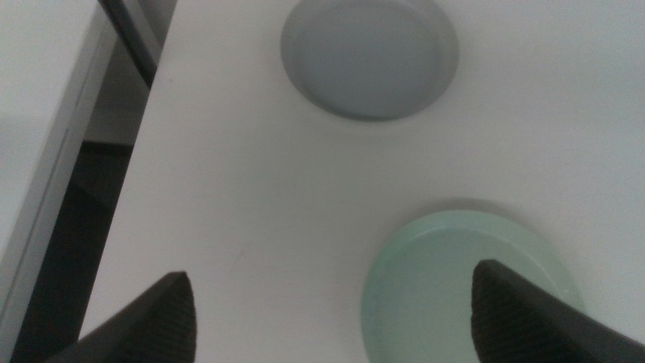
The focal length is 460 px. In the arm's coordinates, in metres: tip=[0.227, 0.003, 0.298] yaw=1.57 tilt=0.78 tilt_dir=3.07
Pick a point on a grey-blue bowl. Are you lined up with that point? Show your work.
Grey-blue bowl: pixel (370, 52)
Spot straight below the gripper: (309, 356)
Offset right in the picture ≈ 0.070 m
Offset up in the picture ≈ 0.312 m
Picture right, in the arm's axes = (cos(yaw), sin(yaw)) = (cos(1.57), sin(1.57)) = (0.001, 1.000)
Picture up, in the arm's axes = (-sin(yaw), cos(yaw)) = (-1.000, 0.001)
Move = offset right × picture right + offset up × picture up = 0.070 × (0.001, 1.000) + 0.312 × (-1.000, 0.001) = (-0.312, 0.070) m
New position = tip + move = (0.227, 0.003) + (-0.312, 0.070) = (-0.085, 0.073) m
Distance to move = √((-0.312)² + 0.070²) = 0.320 m
Lined up (within 0.02 m)? 0.320 ≥ 0.02, so no
